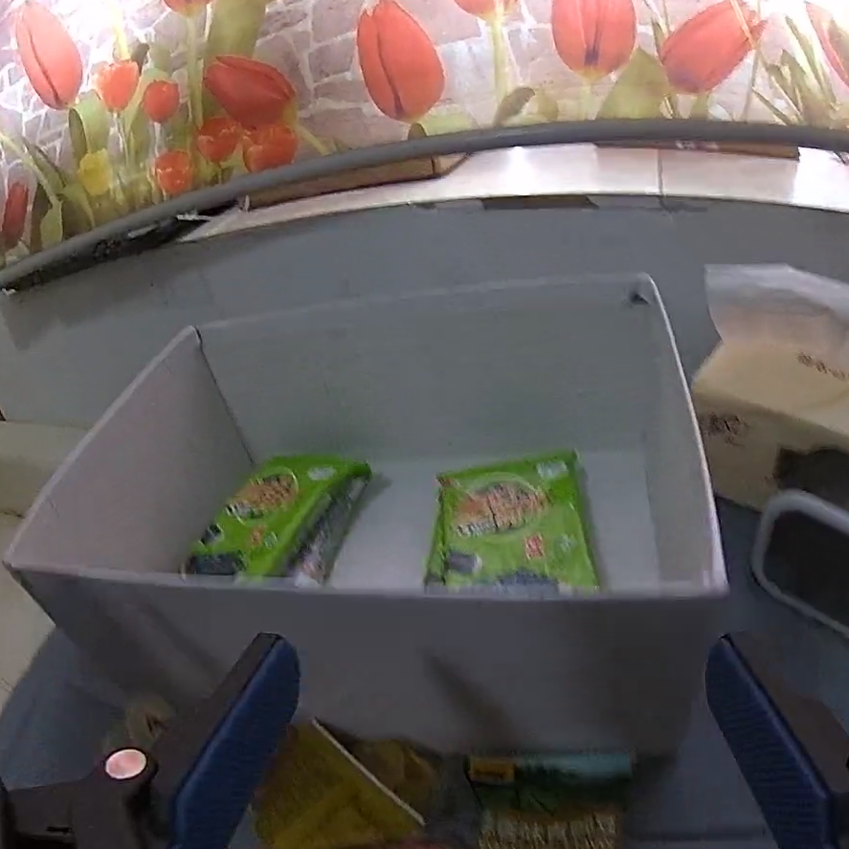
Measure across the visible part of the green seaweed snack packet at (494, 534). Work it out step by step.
True size ≈ 7.5 cm
Opposite edges: (435, 545), (585, 519)
Size in the image = √((585 - 435)² + (545 - 519)²) = 152 px
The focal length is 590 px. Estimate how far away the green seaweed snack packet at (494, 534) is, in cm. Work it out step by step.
Distance = focal length · true size / size in the image = 590 · 7.5 / 152 = 29.1 cm
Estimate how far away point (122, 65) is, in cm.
34.7
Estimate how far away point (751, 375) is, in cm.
28.5
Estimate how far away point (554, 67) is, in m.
0.340
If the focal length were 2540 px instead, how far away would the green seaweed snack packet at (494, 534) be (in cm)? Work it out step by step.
Distance = focal length · true size / size in the image = 2540 · 7.5 / 152 = 125.3 cm
